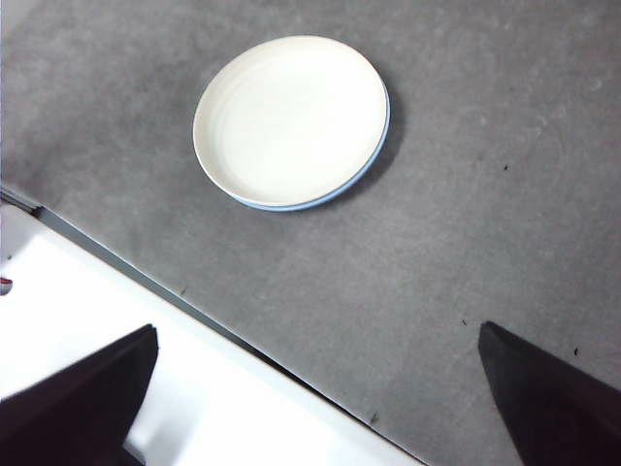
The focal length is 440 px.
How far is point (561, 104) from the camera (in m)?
0.41
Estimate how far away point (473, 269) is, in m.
0.37
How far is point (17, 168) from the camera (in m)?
0.57
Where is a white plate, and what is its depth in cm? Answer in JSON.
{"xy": [292, 116], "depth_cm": 47.4}
